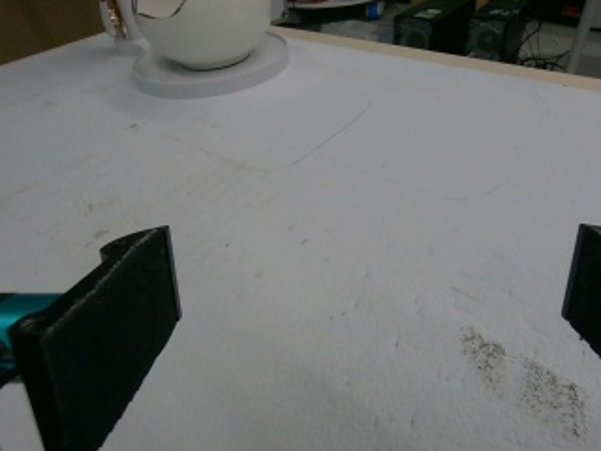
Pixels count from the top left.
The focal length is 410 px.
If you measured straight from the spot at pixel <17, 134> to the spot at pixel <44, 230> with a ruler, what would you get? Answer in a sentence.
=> The distance separating the spot at pixel <17, 134> and the spot at pixel <44, 230> is roughly 16.5 centimeters.
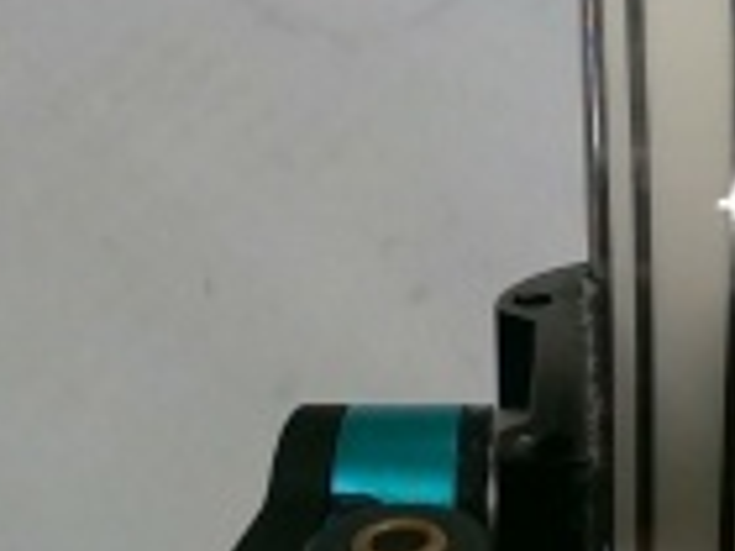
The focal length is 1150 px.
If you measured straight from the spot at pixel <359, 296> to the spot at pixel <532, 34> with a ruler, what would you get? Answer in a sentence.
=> The distance separating the spot at pixel <359, 296> and the spot at pixel <532, 34> is roughly 8.2 centimeters.
